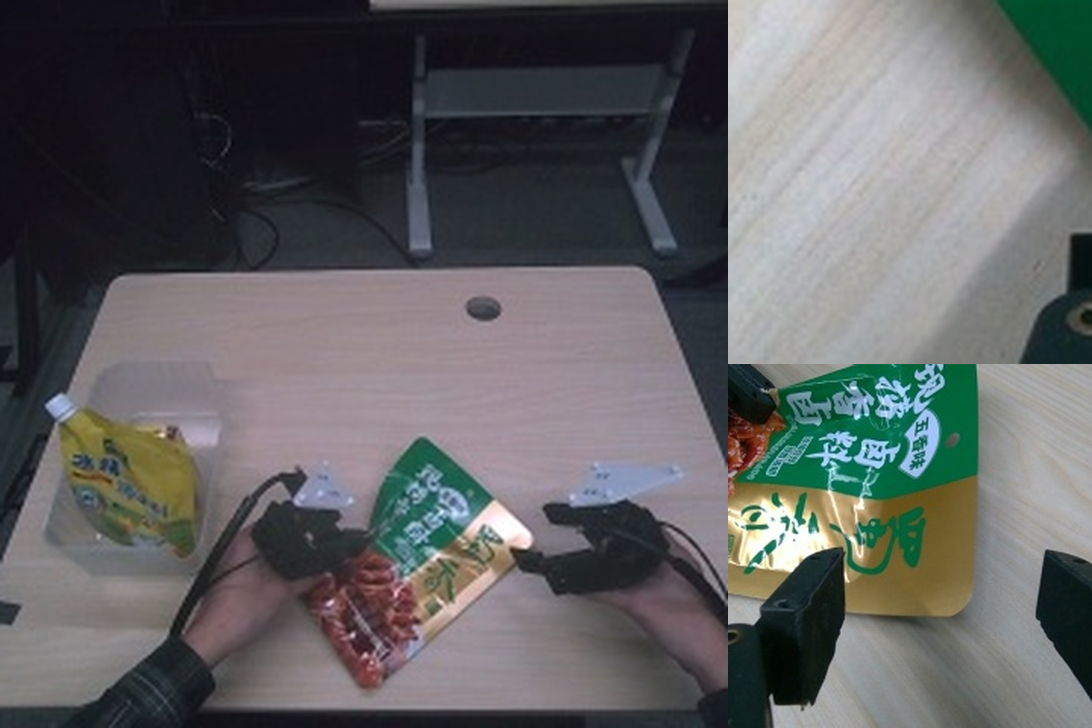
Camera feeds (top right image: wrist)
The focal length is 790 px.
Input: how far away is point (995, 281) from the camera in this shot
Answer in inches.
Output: 4.5 in.
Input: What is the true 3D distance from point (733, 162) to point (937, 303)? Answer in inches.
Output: They're about 1.5 in apart.
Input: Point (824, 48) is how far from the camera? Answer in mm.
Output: I'd say 132 mm.
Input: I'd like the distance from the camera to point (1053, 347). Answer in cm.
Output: It's about 6.7 cm away.
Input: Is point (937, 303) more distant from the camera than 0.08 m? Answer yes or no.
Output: Yes
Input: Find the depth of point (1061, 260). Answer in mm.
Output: Looks like 113 mm.
